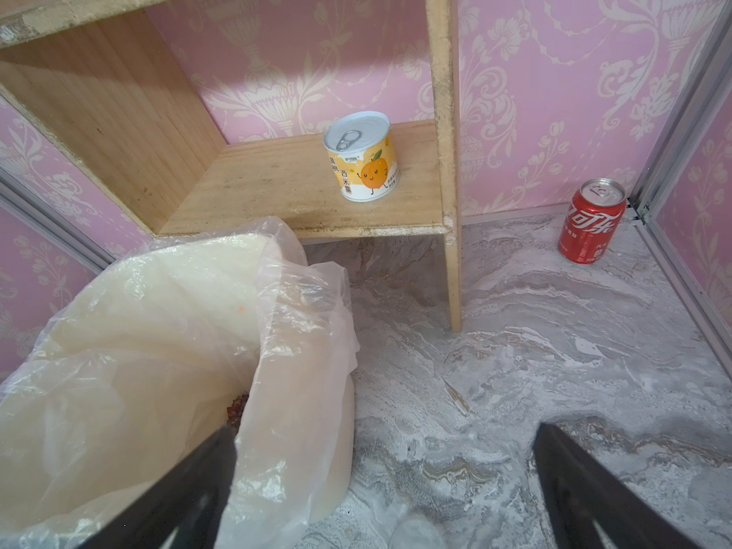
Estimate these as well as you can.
How far away does the point at x=377, y=298 sit from the point where this was shot in mm? Use a full sentence. -> The estimated depth of the point at x=377, y=298 from the camera is 538 millimetres.
i need the depth for the point at x=384, y=307
(Unit: mm) Use a full sentence. -> The photo places the point at x=384, y=307 at a depth of 524 millimetres.
Give me the range from the camera to the point at x=60, y=126. (Unit: mm) Use a full sentence. -> The estimated depth of the point at x=60, y=126 from the camera is 325 millimetres.
